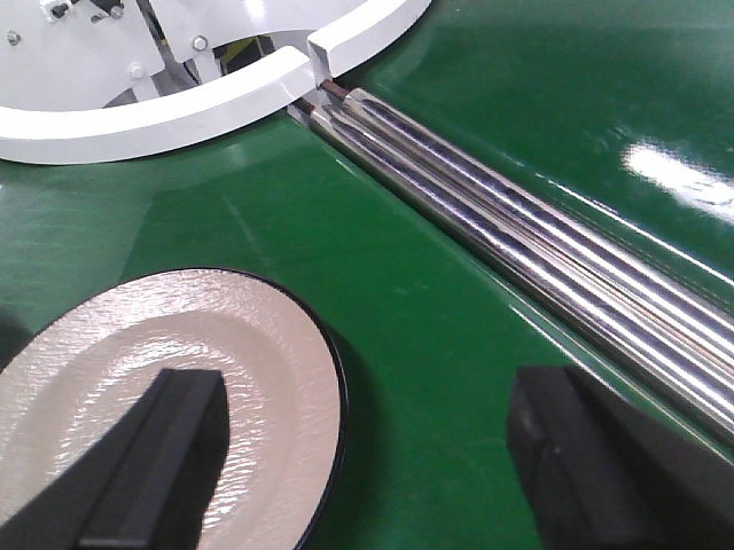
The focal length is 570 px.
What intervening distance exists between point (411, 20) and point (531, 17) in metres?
0.130

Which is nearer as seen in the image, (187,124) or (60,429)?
(60,429)

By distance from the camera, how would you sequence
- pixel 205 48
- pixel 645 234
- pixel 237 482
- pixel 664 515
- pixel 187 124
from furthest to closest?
pixel 205 48
pixel 187 124
pixel 645 234
pixel 237 482
pixel 664 515

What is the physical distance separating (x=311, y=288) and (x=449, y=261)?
0.337ft

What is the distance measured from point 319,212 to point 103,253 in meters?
0.179

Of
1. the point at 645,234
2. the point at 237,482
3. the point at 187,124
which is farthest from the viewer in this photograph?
the point at 187,124

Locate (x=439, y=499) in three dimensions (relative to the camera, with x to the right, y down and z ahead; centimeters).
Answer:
(4.0, 13.2, 31.2)

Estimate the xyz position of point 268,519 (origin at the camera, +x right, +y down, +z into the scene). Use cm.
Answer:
(-4.7, 12.7, 27.7)

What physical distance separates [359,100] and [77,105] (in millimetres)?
540

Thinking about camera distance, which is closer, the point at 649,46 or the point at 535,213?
the point at 535,213

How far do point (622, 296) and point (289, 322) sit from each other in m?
0.226

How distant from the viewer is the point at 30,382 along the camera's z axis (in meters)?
0.345

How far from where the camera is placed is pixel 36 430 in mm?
332

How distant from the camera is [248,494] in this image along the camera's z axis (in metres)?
0.299

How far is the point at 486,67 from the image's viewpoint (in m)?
0.568

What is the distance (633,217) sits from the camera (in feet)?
1.397

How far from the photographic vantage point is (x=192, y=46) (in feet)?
3.251

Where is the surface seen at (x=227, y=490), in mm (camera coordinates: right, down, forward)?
(-74, 124, 303)

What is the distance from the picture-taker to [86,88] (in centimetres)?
88.3

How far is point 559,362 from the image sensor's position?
0.357m

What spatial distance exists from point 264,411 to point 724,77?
1.608 feet

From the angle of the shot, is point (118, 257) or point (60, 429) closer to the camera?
point (60, 429)

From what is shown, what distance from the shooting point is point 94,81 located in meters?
0.895
